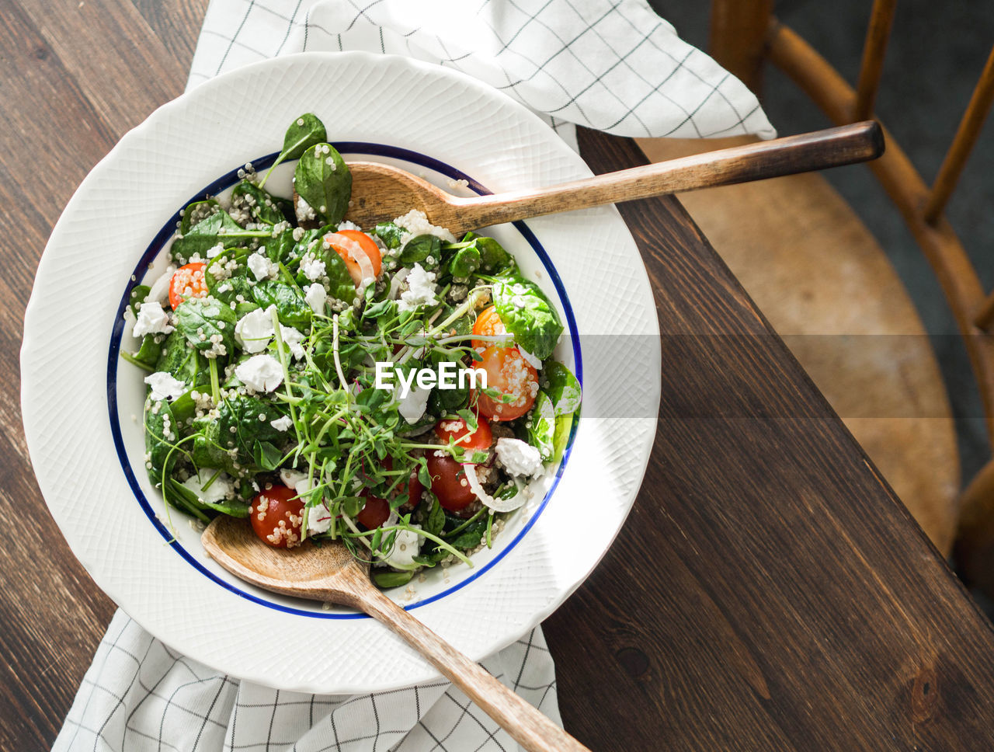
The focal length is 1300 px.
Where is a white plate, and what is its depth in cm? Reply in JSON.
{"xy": [110, 391], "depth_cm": 57.9}
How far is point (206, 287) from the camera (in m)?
0.588
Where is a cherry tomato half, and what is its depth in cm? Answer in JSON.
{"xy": [507, 383], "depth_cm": 59.0}
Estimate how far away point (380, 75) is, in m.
0.595
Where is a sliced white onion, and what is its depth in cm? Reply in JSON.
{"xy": [487, 496], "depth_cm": 59.0}
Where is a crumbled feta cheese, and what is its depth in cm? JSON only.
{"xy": [421, 227], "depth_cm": 59.7}
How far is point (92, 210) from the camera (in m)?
0.578
